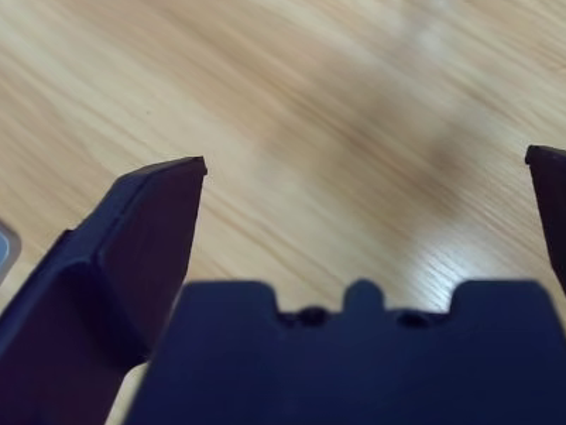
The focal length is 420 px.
Q1. Find the distance between the surface at x=55, y=116 and the camera.
A1. Approximately 30.5 centimeters.

Q2. Find the distance between the surface at x=305, y=215 and the camera.
A2. Approximately 25.9 centimeters.

Q3. Find the distance between the surface at x=397, y=228 and the camera.
A3. Approximately 24.3 centimeters.

Q4. Find the distance between the surface at x=345, y=165 and the camera.
A4. Approximately 25.2 centimeters.

